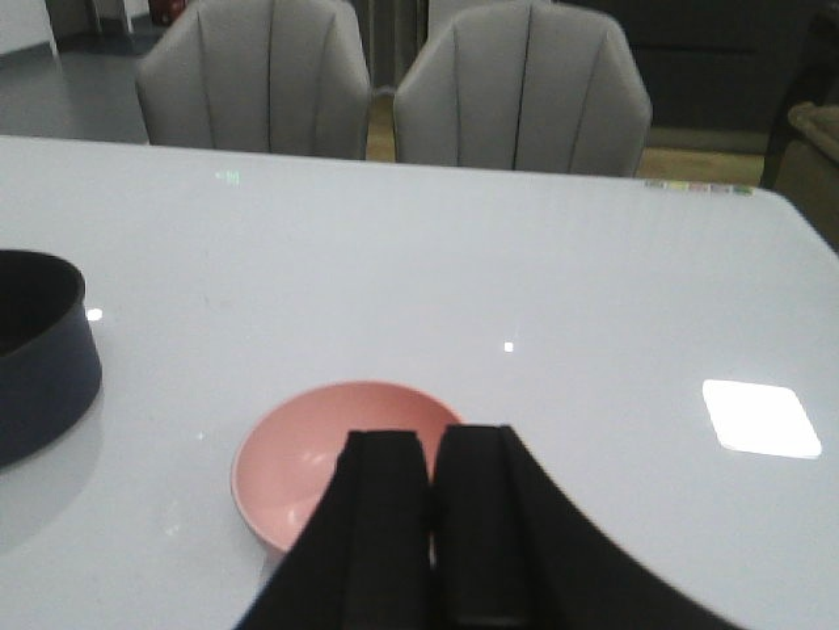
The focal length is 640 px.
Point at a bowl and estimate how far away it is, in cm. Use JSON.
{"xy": [283, 465], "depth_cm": 39.4}
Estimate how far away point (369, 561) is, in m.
0.080
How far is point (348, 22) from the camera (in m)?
1.194
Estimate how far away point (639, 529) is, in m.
0.393
